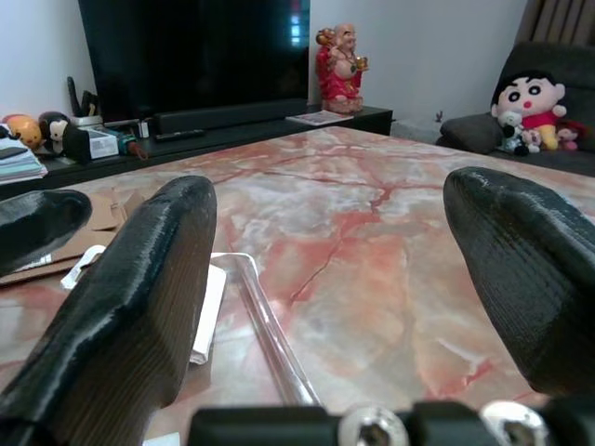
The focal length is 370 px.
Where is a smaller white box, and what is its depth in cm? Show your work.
Pixel: (104, 143)
Opposite edges: (100, 131), (105, 156)
Span in the image = √((105 − 100)² + (156 − 131)²) = 25 px
Actual span ≈ 8.2 cm
Depth = focal length × actual span / span in the image = 370 × 8.2 / 25 = 121.4 cm
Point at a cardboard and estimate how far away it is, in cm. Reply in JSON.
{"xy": [110, 214], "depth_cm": 43.2}
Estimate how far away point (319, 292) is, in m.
0.31
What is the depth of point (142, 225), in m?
0.07
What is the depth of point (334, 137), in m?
0.83
